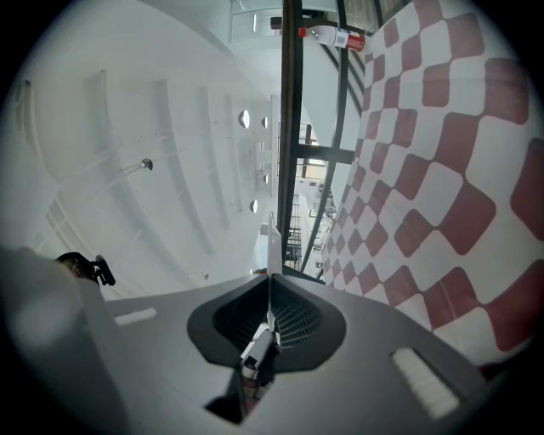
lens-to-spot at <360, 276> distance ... 0.337 m
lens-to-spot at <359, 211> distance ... 0.395 m
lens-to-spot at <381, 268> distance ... 0.255 m
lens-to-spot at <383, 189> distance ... 0.275 m
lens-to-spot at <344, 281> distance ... 0.432 m
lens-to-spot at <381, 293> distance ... 0.232 m
